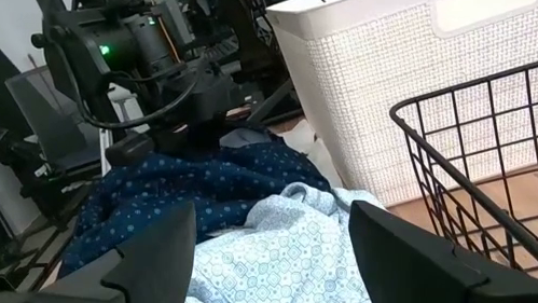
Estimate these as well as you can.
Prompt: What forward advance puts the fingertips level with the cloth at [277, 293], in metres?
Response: 0.077 metres

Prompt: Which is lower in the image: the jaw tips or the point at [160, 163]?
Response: the jaw tips

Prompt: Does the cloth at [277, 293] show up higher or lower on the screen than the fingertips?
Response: lower

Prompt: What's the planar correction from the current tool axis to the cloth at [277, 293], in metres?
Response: right by 0.009 metres and down by 0.100 metres

